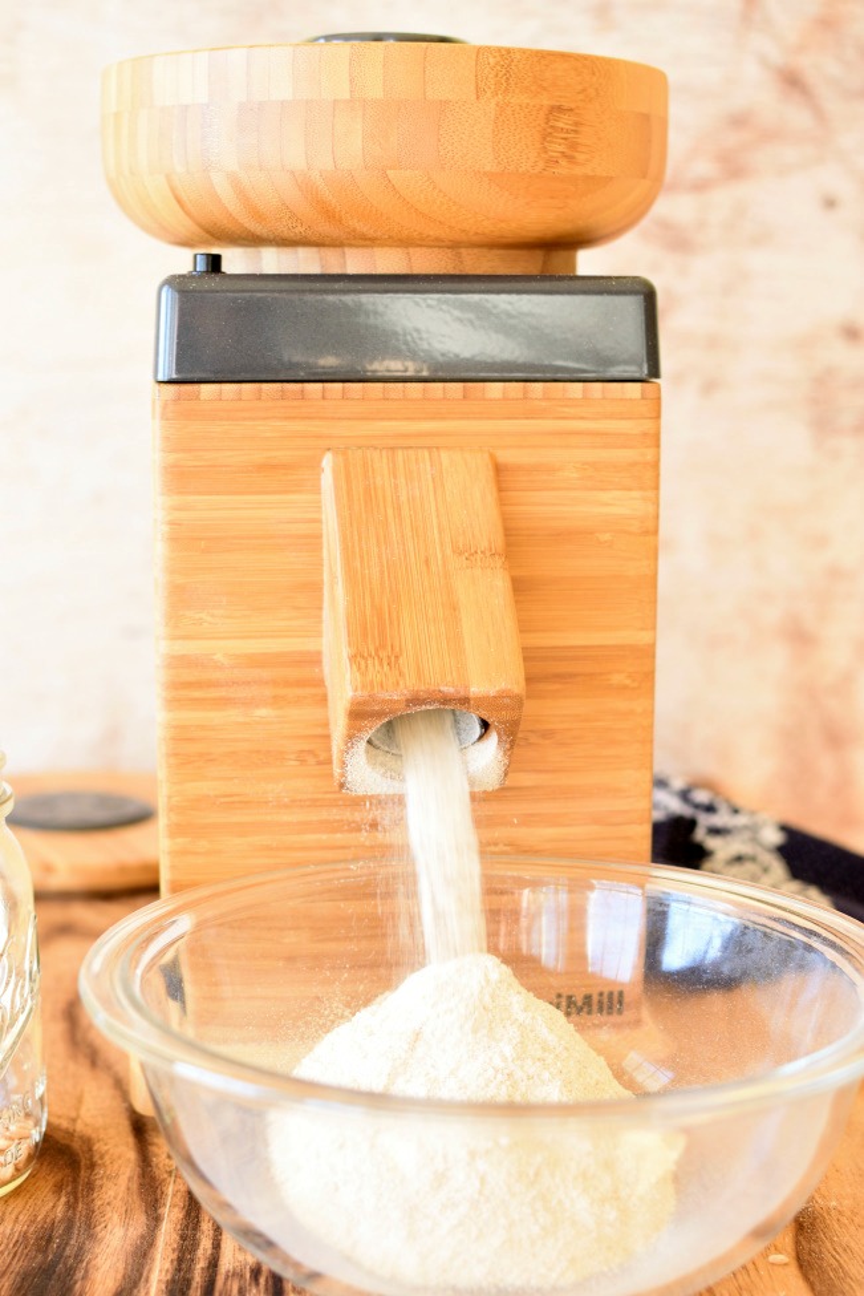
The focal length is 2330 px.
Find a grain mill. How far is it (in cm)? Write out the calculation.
Location: (396, 438)
Edges: (382, 33), (389, 843)
Span in the image = √((389 - 382)² + (843 - 33)²) = 810 px
Physical span ≈ 30.0 cm
Depth = focal length · physical span / span in the image = 2330 · 30.0 / 810 = 86.3 cm
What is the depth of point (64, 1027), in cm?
99.1
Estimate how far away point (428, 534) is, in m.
0.815
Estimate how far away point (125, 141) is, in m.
0.875
